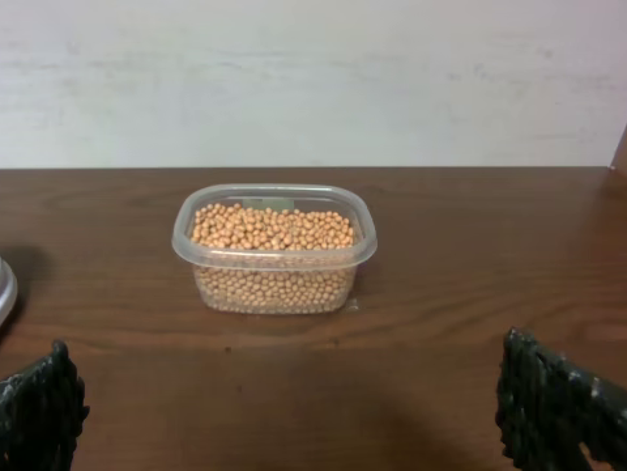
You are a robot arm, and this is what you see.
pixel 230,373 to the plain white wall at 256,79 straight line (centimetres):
38.5
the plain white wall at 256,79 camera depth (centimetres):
53.9
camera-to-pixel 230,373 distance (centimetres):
29.5
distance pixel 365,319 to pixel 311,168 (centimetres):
31.2
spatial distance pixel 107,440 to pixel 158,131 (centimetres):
41.4
